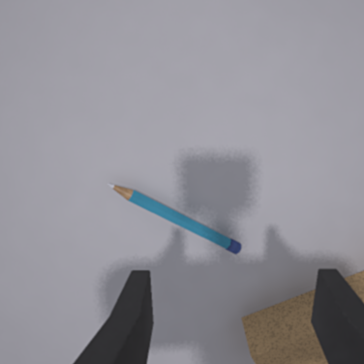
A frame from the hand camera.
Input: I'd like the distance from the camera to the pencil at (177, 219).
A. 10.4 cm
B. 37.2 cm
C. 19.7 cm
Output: C
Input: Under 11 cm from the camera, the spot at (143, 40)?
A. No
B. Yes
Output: A
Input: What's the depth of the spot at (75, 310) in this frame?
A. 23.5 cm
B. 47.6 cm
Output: A
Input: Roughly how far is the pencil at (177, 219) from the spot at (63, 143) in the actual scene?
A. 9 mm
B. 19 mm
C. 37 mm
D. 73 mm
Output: D
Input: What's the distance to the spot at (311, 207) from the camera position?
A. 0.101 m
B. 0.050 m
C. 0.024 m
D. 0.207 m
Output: D
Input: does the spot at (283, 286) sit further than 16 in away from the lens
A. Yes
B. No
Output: B
